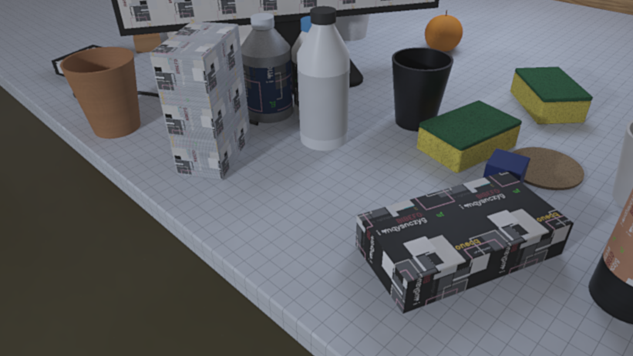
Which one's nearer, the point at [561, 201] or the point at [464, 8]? point at [561, 201]
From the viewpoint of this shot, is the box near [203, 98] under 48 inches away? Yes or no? yes
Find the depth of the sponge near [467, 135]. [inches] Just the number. 22.4
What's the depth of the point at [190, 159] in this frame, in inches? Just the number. 22.0
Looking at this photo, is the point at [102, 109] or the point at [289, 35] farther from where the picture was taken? point at [289, 35]
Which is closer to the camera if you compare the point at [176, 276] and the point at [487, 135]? point at [487, 135]
